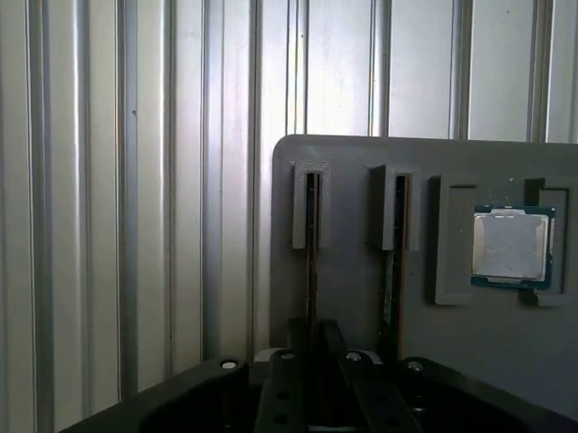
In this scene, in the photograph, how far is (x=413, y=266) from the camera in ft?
0.542

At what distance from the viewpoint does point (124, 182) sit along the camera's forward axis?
16.7cm

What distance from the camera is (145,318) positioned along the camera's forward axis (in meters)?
0.169

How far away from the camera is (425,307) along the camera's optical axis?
0.547 feet

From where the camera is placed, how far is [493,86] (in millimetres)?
171

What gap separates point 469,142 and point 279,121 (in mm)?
89

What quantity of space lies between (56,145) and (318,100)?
0.124 m

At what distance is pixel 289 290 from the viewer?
6.46 inches

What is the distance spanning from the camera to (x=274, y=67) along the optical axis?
16.7cm

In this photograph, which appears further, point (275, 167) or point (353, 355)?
point (275, 167)

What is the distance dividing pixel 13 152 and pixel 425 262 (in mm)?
198

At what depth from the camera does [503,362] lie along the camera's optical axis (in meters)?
0.170

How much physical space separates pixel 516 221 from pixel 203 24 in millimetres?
168

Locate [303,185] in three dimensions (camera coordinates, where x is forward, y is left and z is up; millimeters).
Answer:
(152, -6, 13)

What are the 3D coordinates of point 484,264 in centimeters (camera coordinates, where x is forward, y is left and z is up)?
(16.1, -8.9, -2.2)

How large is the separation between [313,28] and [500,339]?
6.80 inches

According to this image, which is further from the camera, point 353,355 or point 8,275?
point 8,275

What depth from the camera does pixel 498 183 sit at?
16.5 centimetres

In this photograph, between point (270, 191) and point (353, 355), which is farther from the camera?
point (270, 191)

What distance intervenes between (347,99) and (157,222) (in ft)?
0.350

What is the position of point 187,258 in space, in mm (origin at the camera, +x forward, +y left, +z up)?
(169, 48, -20)
